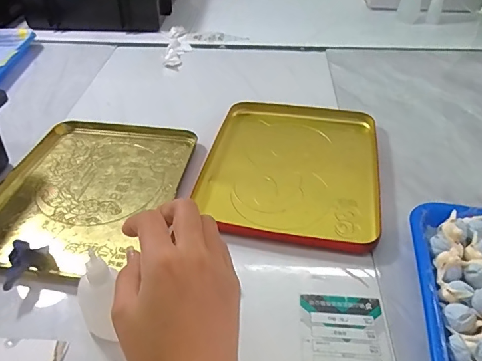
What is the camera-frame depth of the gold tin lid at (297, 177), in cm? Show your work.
Edges: (191, 193), (380, 192)
Real size across the view ≈ 23.1 cm
Apparent size = √((380 - 191)² + (193 - 192)²) = 189 px
Focal length ≈ 420 px
Depth = focal length × real size / apparent size = 420 × 23.1 / 189 = 51.3 cm
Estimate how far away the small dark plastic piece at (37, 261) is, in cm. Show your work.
Edges: (7, 269), (58, 269)
Real size across the view ≈ 4.8 cm
Apparent size = 58 - 7 = 51 px
Depth = focal length × real size / apparent size = 420 × 4.8 / 51 = 39.5 cm
